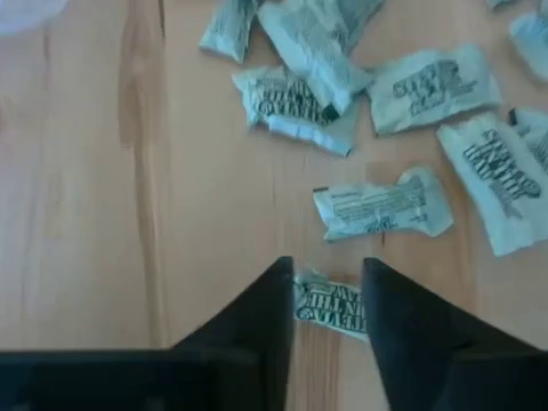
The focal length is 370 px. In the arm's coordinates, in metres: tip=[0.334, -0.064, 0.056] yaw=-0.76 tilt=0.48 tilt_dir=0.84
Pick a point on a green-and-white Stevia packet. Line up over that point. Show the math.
Green-and-white Stevia packet: at (367, 209)
Going straight down, the gripper lands at: (321, 270)
Offset right in the picture ≈ 0.018 m
Offset up in the picture ≈ 0.024 m
Picture right, in the arm's axes = (cos(yaw), sin(yaw)) = (cos(-0.76), sin(-0.76)) = (0.725, -0.689)
Picture up, in the arm's axes = (-sin(yaw), cos(yaw)) = (0.689, 0.725)
Move = offset right * picture right + offset up * picture up = 0.018 * (0.725, -0.689) + 0.024 * (0.689, 0.725) = (0.030, 0.005) m
Target = tip + move = (0.334, -0.064) + (0.030, 0.005) = (0.364, -0.059) m
Length of the move = sqrt(0.030^2 + 0.005^2) = 0.030 m
Lined up before moving (within 0.02 m)? 0.030 >= 0.02, so no
